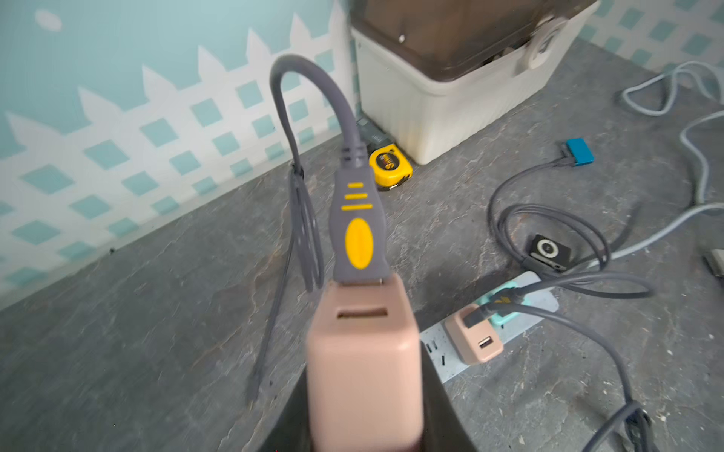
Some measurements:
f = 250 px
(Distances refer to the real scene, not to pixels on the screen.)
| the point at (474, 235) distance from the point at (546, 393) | 162 mm |
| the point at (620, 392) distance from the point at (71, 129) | 653 mm |
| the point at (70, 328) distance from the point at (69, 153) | 199 mm |
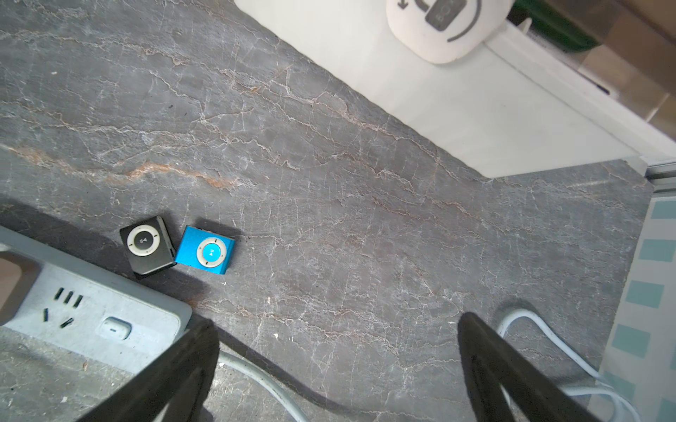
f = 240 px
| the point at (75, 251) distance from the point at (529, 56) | 328 mm |
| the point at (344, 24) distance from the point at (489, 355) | 189 mm |
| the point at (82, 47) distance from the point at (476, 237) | 402 mm |
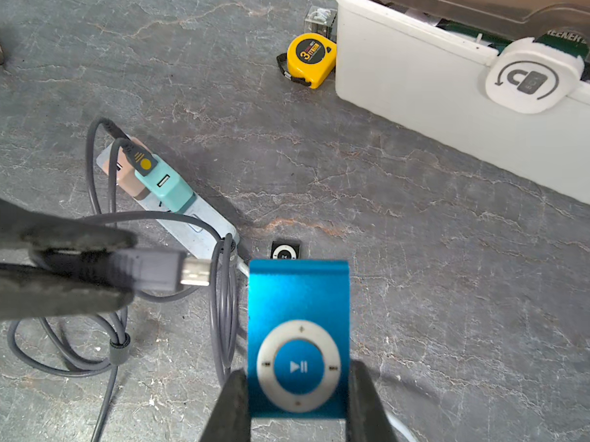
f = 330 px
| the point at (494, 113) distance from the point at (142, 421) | 396 mm |
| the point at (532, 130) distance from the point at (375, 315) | 202 mm |
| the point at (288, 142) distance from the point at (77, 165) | 246 mm |
